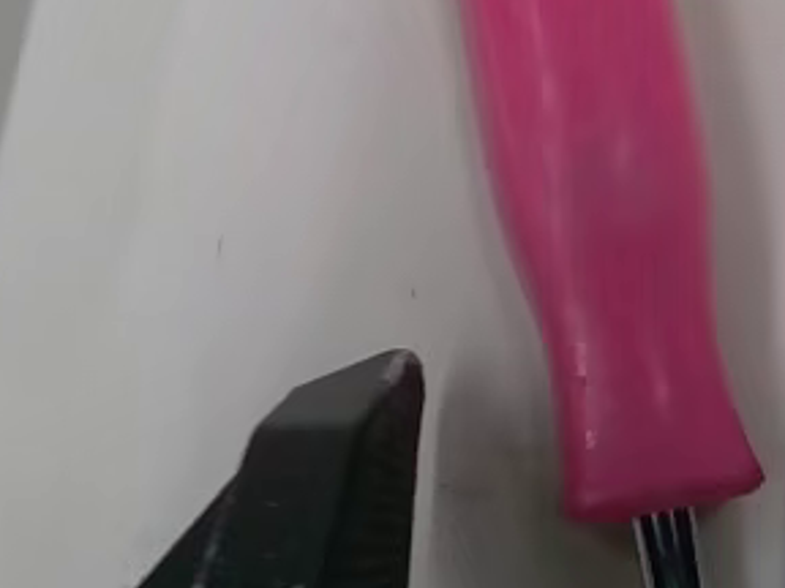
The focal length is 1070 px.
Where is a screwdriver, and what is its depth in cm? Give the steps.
Pixel: (587, 134)
Endpoints: (534, 315), (711, 283)
Apparent span = sqrt((711 - 534)^2 + (315 - 283)^2) = 180 px
True span: about 1.6 cm
Distance = focal length * true span / apparent span = 1070 * 1.6 / 180 = 9.5 cm
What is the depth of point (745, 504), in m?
0.104
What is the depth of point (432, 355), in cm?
11.1
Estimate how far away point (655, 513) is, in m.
0.093
